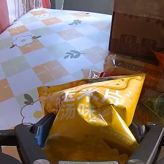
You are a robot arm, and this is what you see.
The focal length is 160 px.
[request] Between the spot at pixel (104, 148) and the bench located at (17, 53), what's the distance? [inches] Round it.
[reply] About 12 in.
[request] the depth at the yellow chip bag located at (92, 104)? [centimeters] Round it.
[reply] About 11 cm.
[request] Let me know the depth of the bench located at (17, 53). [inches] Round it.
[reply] About 14 in.
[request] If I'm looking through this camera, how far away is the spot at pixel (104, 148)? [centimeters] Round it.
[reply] About 10 cm.
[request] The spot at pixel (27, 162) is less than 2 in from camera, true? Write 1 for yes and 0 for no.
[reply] 0
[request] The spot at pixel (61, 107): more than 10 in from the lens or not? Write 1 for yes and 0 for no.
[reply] 0
